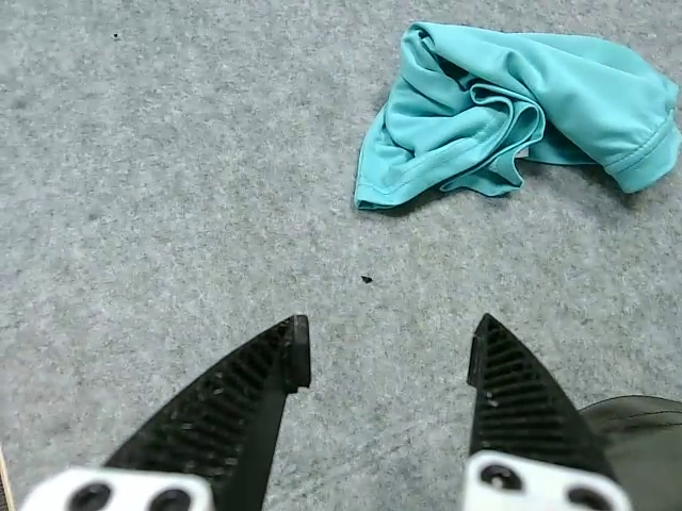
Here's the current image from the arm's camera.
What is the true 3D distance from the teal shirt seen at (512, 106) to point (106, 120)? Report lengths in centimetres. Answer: 25.9 cm
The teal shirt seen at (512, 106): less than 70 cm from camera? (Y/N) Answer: Y
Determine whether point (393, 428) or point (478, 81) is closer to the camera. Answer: point (393, 428)
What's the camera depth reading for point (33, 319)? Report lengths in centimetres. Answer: 27.1 cm
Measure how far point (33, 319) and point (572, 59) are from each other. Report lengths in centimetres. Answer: 35.3 cm
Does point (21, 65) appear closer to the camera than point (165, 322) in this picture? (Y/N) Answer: N
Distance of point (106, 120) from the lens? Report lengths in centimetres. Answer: 32.1 cm
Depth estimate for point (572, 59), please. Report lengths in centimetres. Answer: 30.0 cm
